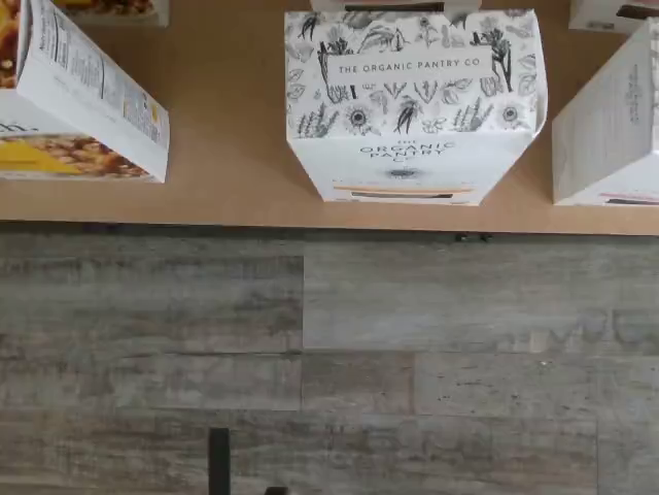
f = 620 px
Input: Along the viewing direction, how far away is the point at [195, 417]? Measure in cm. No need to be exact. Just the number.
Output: 55
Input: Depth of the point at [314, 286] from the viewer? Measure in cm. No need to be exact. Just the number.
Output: 55
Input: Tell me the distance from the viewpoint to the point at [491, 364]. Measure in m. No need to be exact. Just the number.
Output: 0.53
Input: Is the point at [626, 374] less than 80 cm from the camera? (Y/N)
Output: Y.
